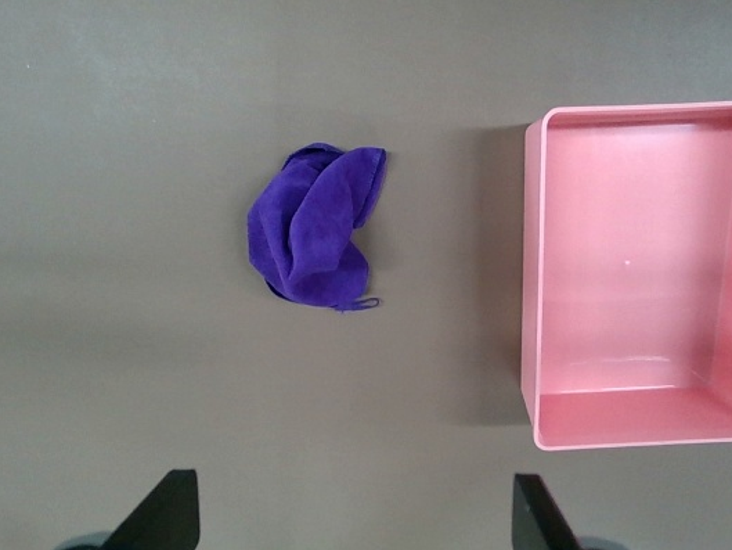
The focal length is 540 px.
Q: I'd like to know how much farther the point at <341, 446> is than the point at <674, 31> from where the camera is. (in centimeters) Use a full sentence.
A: Behind the point at <674, 31>, at a greater camera distance, sits the point at <341, 446>, by 12.8 cm.
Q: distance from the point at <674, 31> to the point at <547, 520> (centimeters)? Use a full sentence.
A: distance from the point at <674, 31> to the point at <547, 520> is roughly 55.1 cm
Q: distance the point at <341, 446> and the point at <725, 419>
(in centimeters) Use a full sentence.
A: The estimated distance from the point at <725, 419> to the point at <341, 446> is 42.2 cm.
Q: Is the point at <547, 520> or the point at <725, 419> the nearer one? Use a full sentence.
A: The nearer to the camera, of the point at <547, 520> and the point at <725, 419>, is the point at <547, 520>.
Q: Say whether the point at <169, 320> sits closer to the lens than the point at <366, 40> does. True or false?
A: false
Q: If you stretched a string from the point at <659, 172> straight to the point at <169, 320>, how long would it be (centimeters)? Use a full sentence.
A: The distance from the point at <659, 172> to the point at <169, 320> is 54.7 cm.
